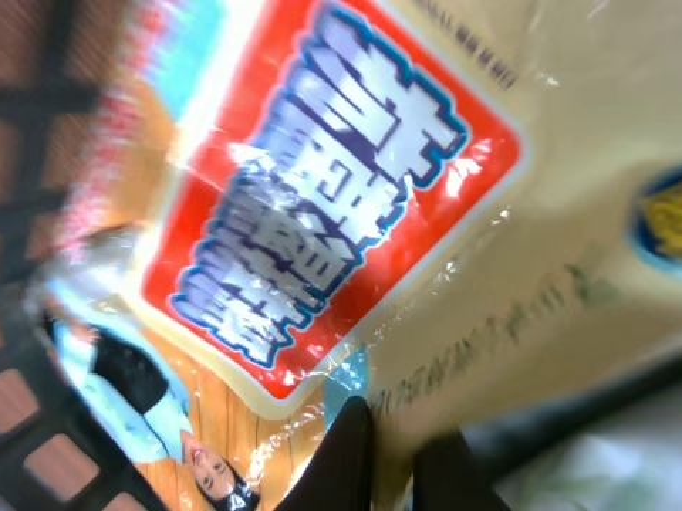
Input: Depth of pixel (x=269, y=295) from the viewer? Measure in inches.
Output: Pixel (x=269, y=295) sits 4.6 in from the camera.
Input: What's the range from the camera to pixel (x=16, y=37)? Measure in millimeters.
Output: Pixel (x=16, y=37) has a depth from the camera of 95 mm.
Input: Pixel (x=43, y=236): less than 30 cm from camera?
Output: yes
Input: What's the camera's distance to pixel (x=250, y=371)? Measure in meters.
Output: The z-distance from the camera to pixel (x=250, y=371) is 0.133 m.
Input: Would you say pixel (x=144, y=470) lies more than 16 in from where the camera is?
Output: no
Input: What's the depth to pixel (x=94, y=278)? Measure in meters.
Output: The camera sees pixel (x=94, y=278) at a depth of 0.142 m.
